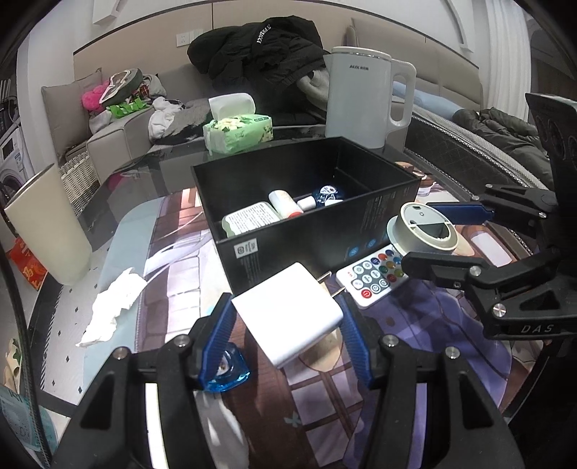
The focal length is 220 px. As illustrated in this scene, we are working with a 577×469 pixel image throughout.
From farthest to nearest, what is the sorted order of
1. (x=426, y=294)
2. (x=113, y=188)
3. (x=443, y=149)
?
1. (x=443, y=149)
2. (x=113, y=188)
3. (x=426, y=294)

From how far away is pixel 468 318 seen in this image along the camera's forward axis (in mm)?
139

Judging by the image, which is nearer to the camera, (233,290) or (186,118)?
(233,290)

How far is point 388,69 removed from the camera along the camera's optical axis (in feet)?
1.05

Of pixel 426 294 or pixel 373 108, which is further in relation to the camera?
pixel 373 108

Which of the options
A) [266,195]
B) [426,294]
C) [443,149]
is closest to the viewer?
[426,294]

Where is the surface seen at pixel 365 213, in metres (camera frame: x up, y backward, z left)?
(0.019, -0.150, -0.055)

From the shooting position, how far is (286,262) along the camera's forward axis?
0.14 meters

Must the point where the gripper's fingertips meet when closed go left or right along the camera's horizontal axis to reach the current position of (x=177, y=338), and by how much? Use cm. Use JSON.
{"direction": "left", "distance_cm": 4.4}

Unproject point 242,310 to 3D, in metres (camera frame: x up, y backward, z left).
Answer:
(-0.034, -0.102, 0.022)

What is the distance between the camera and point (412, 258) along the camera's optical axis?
11.8cm

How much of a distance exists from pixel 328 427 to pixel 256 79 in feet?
3.36

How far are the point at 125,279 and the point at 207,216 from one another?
0.12 meters

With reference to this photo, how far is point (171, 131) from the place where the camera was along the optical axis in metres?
0.81

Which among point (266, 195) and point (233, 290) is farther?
point (266, 195)

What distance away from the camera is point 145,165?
40.9cm

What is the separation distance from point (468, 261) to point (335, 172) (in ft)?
0.67

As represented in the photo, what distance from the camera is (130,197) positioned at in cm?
30.6

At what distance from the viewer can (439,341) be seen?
5.11 inches

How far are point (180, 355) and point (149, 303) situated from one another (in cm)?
12.3

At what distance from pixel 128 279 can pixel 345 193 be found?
25.7cm

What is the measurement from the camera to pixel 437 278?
10.1cm

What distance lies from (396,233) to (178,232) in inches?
8.53

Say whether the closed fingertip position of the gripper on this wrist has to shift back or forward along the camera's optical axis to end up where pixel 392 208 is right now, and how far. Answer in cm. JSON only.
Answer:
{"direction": "forward", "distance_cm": 3.5}

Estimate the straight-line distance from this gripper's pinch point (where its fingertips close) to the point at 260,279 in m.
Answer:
0.02

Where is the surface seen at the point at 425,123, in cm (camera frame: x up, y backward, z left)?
(57.4, -82.1, -67.9)

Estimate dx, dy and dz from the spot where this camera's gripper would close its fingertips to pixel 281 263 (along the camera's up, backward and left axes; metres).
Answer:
(0.020, -0.011, 0.003)
